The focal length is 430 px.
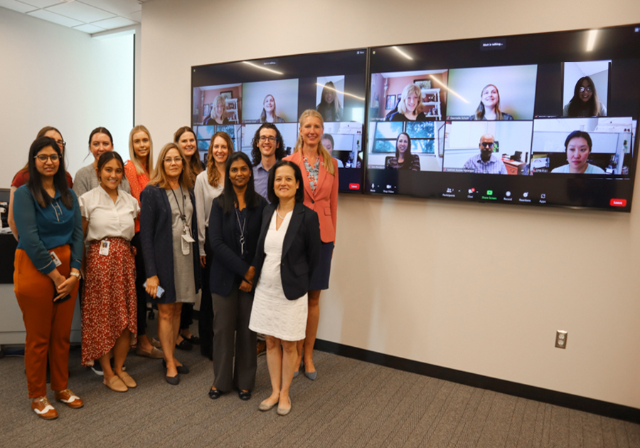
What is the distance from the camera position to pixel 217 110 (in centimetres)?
398

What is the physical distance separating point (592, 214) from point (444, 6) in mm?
1699

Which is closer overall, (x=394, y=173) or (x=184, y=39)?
(x=394, y=173)

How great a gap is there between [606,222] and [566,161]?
455 mm

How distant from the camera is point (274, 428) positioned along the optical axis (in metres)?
2.47

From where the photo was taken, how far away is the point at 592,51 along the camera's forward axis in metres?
2.59

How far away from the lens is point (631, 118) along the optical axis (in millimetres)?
2531

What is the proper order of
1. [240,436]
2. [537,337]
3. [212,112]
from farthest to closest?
[212,112] > [537,337] > [240,436]

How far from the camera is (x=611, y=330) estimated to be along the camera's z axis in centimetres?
272

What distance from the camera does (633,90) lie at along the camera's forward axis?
2510mm

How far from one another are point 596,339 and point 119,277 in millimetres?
3062

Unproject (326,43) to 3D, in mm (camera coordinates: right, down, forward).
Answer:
(54, -1436, 3471)

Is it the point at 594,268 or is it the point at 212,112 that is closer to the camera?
the point at 594,268

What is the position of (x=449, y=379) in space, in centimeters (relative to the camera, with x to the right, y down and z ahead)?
(94, 114, 318)

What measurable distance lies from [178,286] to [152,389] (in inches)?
27.5

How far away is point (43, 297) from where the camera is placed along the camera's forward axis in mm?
2434

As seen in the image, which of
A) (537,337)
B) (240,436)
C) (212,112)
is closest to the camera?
(240,436)

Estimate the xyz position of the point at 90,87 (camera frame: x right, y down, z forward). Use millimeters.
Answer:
(-3041, -1801, 5766)

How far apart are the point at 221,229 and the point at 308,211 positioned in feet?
1.79

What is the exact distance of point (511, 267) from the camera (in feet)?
9.68

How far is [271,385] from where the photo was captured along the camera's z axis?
9.80 feet

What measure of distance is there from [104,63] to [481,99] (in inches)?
204
